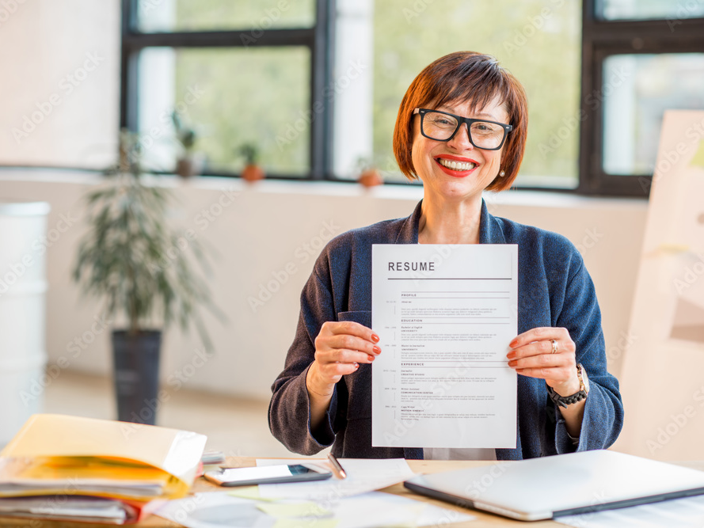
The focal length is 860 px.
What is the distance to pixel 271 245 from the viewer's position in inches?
167

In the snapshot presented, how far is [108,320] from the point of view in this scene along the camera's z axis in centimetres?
477

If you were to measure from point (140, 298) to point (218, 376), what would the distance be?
80cm

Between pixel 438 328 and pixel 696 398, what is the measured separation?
1.70 metres

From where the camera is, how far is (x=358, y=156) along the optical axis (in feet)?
14.0

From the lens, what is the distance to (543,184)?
3907mm

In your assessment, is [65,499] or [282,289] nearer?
[65,499]

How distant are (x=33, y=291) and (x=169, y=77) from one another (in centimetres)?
187

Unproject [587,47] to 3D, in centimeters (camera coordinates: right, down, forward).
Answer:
(101, -93, 365)

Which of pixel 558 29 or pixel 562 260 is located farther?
pixel 558 29

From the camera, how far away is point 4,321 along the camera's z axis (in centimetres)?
348

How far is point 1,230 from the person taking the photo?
11.3 feet

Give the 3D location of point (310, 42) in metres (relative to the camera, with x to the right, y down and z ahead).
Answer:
(-0.22, -1.14, 4.41)

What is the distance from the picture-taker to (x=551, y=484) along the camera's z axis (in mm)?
1163

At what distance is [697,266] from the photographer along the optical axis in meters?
2.72

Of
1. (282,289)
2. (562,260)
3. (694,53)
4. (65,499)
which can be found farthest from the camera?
(282,289)

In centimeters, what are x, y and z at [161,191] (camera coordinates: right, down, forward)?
(-94, -35, 424)

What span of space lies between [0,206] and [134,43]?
1842mm

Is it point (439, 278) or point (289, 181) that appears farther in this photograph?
point (289, 181)

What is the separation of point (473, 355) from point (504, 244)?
26 centimetres

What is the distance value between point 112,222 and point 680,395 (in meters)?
2.48

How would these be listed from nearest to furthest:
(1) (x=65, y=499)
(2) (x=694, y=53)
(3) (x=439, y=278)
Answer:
(1) (x=65, y=499) < (3) (x=439, y=278) < (2) (x=694, y=53)

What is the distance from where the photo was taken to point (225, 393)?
446 centimetres
